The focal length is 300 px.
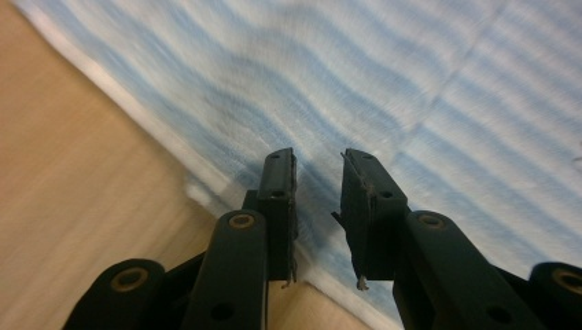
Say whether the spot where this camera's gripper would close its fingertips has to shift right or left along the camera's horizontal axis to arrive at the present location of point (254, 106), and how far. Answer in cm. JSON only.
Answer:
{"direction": "left", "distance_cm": 2.7}

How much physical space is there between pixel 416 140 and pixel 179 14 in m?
0.138

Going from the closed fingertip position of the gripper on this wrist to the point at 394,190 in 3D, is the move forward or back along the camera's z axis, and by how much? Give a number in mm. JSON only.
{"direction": "back", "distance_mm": 34}

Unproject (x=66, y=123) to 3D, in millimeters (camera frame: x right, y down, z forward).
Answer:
(-103, -19, 135)

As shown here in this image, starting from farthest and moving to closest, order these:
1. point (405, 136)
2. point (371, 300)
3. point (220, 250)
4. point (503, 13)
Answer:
point (503, 13)
point (405, 136)
point (371, 300)
point (220, 250)

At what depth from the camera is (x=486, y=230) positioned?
0.140m

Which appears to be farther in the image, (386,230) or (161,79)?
(161,79)

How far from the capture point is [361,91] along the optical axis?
0.152 meters

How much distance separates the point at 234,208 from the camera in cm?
13.3

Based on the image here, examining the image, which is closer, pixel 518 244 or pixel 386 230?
pixel 386 230

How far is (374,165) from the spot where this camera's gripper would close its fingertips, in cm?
2.7

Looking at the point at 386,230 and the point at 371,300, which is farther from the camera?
the point at 371,300

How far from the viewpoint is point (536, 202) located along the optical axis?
0.146 meters

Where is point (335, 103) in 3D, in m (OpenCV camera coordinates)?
(0.022, -0.031, 0.148)

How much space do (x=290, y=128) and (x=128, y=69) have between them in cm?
8.3

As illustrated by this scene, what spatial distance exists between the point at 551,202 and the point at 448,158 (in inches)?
2.20

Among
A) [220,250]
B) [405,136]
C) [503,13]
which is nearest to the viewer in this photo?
[220,250]

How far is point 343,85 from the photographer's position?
0.498 ft

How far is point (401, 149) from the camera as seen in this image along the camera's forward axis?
14.7 centimetres

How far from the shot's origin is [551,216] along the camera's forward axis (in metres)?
0.145

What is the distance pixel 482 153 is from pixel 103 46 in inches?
7.73

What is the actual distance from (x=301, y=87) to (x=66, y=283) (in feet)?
0.435

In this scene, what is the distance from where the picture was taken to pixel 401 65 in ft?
0.522

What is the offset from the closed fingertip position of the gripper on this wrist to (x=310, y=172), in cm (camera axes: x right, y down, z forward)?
(-0.1, -0.4, 1.6)

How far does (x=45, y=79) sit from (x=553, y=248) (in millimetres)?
254

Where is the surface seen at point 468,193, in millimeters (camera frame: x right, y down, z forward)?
(86, 14, 144)

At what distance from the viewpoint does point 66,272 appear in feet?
0.396
